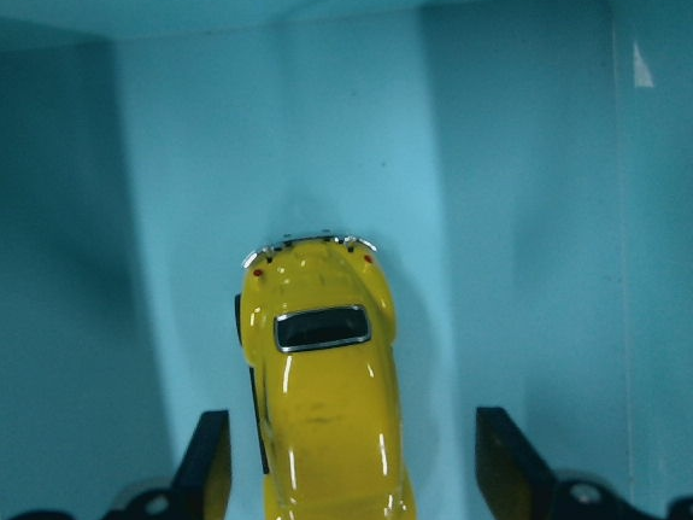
what's the in-plane offset to the car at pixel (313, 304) from the tool tip's line
(in mm)
11 left, 40 up
